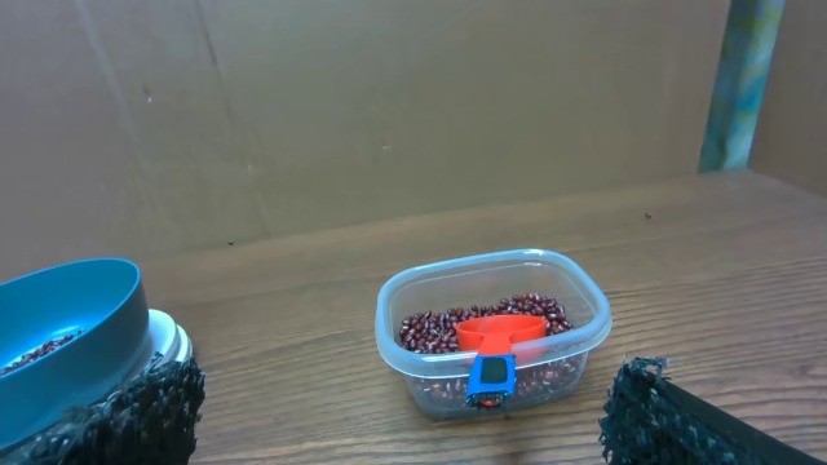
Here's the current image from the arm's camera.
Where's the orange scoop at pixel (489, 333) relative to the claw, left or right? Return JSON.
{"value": "right"}

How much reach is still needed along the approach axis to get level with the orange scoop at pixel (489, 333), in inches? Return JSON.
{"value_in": 6.0}

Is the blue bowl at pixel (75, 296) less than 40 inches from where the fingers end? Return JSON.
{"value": true}

